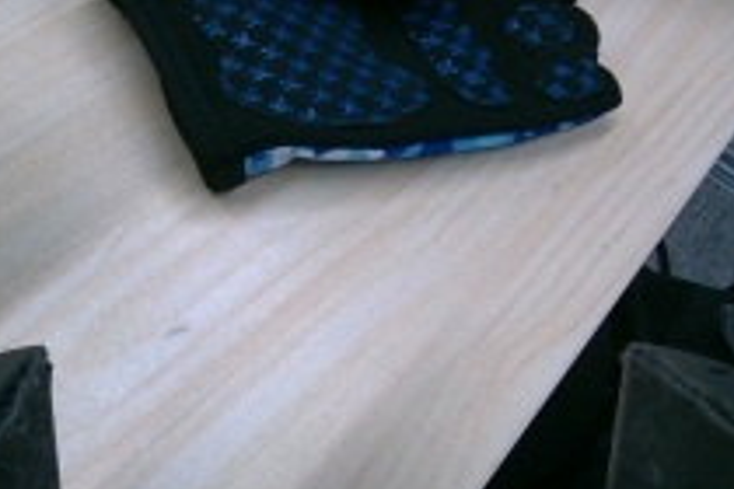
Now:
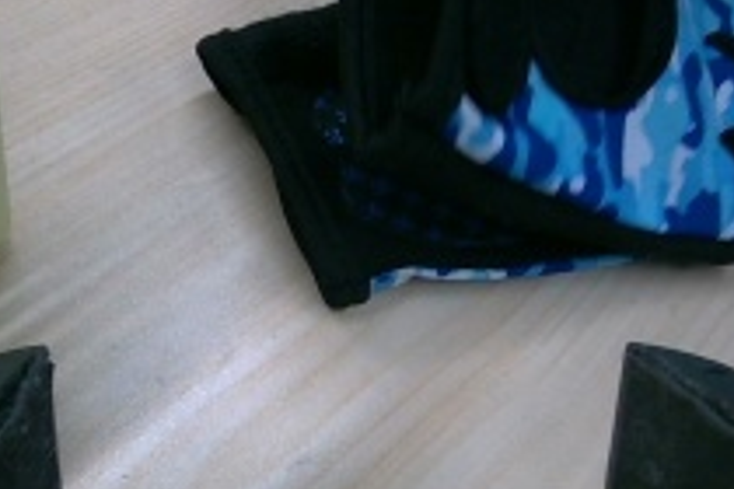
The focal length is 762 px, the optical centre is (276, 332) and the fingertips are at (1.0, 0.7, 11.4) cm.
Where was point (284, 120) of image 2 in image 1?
[162, 14]
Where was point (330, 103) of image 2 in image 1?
out of view
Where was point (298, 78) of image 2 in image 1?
out of view
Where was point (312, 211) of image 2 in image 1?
[189, 96]
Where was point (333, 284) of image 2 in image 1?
[209, 163]
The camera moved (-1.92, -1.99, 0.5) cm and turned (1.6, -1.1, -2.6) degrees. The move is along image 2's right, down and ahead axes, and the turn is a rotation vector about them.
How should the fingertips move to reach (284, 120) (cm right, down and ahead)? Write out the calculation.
Match in image 1: (162, 14)
Lens distortion: small
Without the rotation = (162, 14) rotated by (-1.6, 1.1, 2.6) degrees = (192, 35)
Disparity in x = 192 − 284 = -92 px
Pixels from centre = 192 − 276 = -84 px
Depth = (focal length × move right − pixels from centre × move ahead) ÷ disparity = (762 × (-1.92) − (-84) × 0.5) ÷ (-92) = (-1463.04 − (-42)) ÷ (-92) = -1421.04 ÷ (-92) = 15.4 cm
Right of the camera = (x − centre x) × depth ÷ focal length = (284 − 276) × 15.4 ÷ 762 = 0.2 cm
Down from the camera = (y − centre y) × depth ÷ focal length = (120 − 332) × 15.4 ÷ 762 = -4.3 cm
Offset = (right, down, depth) − fingertips = (0.2, -4.3, 15.4) − (1.0, 0.7, 11.4) = (-0.8, -5.0, 4.0) cm
Would the fingertips close on that exact spot? no
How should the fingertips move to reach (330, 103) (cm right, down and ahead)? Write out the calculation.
Match in image 1: out of view, so can't triangulate
Depth by eye ≈ 16.1 cm
Right of the camera = (x − centre x) × depth ÷ focal length = (330 − 276) × 16.1 ÷ 762 = 1.1 cm
Down from the camera = (y − centre y) × depth ÷ focal length = (103 − 332) × 16.1 ÷ 762 = -4.8 cm
Offset = (right, down, depth) − fingertips = (1.1, -4.8, 16.1) − (1.0, 0.7, 11.4) = (0.1, -5.5, 4.7) cm
Would the fingertips close on that exact spot? no
